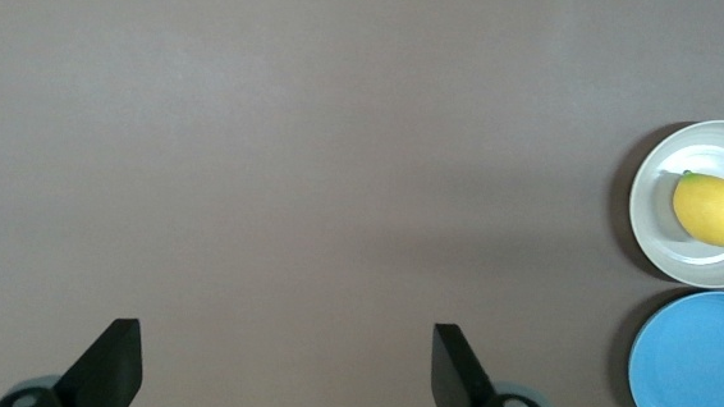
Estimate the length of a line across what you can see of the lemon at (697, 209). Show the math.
Actual span ≈ 7.5 cm
Opposite edges: (697, 173), (697, 239)
Span in the image = 239 − 173 = 66 px
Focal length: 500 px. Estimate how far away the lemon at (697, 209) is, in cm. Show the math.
Depth = focal length × actual span / span in the image = 500 × 7.5 / 66 = 56.8 cm
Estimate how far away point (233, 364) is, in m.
0.630
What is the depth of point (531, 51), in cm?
59.7
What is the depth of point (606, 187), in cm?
60.3
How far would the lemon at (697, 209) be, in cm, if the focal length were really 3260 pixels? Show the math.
Depth = focal length × actual span / span in the image = 3260 × 7.5 / 66 = 370.5 cm
